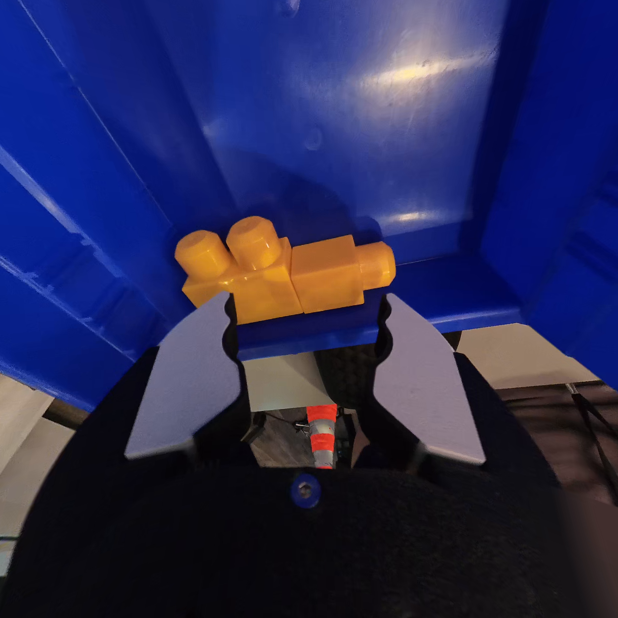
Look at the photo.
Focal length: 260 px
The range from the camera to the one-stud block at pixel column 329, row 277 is 14 cm.
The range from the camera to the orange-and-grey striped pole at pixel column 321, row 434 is 116 cm.
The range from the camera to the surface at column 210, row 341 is 9 cm.
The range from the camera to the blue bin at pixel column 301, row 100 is 11 cm.
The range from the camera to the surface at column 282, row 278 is 14 cm.
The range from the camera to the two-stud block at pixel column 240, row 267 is 15 cm.
